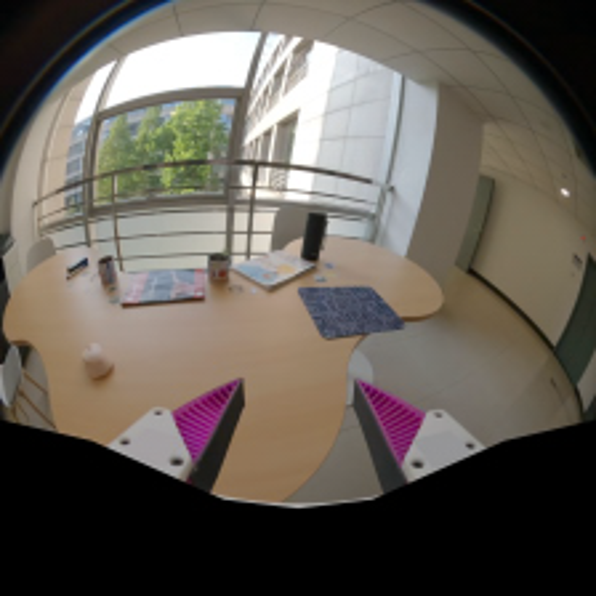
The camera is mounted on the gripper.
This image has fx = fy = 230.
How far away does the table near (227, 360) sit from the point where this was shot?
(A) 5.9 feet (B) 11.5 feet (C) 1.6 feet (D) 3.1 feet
C
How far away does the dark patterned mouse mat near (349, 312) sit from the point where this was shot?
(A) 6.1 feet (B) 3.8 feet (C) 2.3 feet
C
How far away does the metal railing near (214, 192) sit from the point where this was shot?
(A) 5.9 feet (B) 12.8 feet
A
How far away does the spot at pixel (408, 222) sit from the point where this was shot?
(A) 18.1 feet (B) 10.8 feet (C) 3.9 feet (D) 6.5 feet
D
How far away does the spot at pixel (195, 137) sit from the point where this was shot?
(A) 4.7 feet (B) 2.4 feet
A
